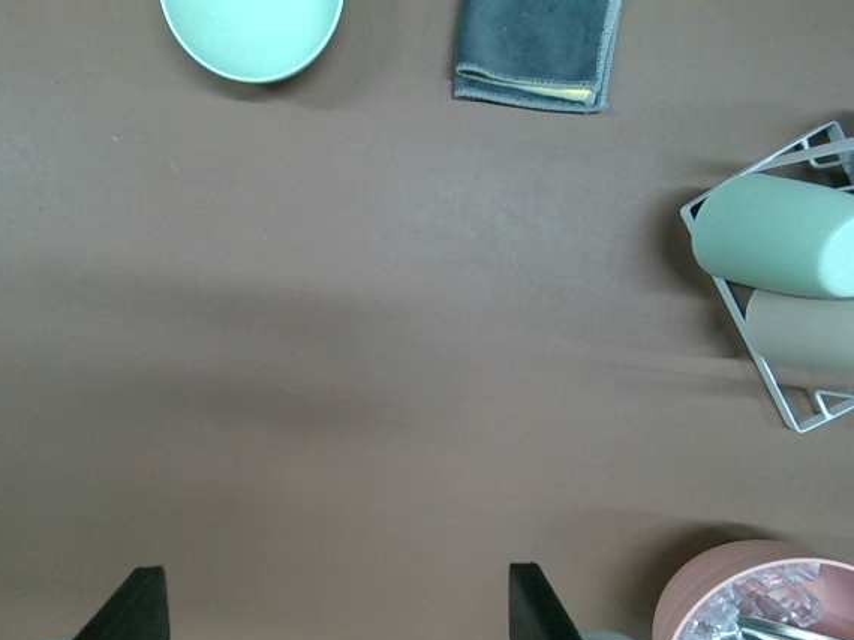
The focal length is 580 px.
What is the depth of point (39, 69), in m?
0.481
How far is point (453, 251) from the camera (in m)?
0.497
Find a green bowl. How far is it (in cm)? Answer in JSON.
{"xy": [249, 41], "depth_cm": 46.2}
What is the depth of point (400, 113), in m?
0.478
